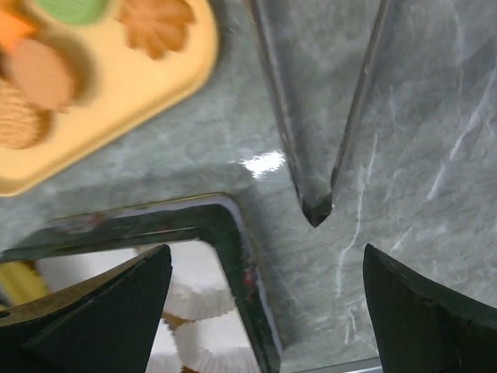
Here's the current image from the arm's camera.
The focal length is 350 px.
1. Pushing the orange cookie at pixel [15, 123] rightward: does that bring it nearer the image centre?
yes
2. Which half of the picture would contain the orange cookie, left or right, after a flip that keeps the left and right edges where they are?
left
